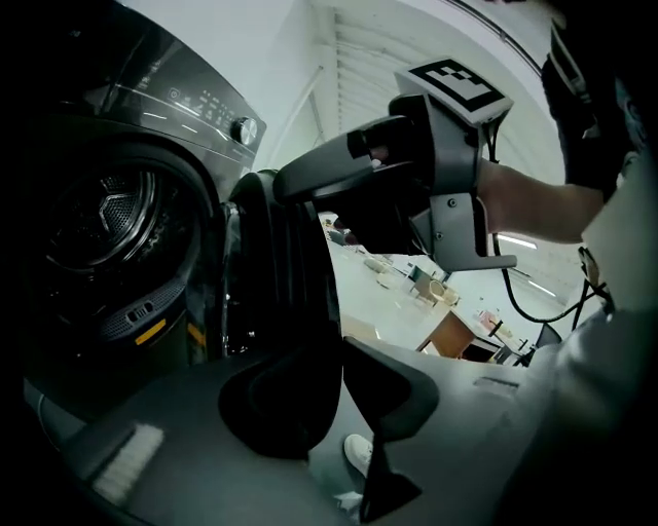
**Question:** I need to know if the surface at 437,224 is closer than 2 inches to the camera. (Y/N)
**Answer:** N

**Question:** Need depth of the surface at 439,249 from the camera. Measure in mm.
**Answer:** Approx. 105 millimetres

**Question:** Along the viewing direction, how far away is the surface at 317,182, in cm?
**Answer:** Approx. 10.7 centimetres

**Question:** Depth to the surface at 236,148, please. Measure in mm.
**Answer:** Approx. 277 millimetres

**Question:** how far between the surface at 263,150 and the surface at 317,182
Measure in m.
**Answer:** Approx. 1.803 metres

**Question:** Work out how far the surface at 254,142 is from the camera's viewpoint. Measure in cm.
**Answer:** Approx. 32.2 centimetres

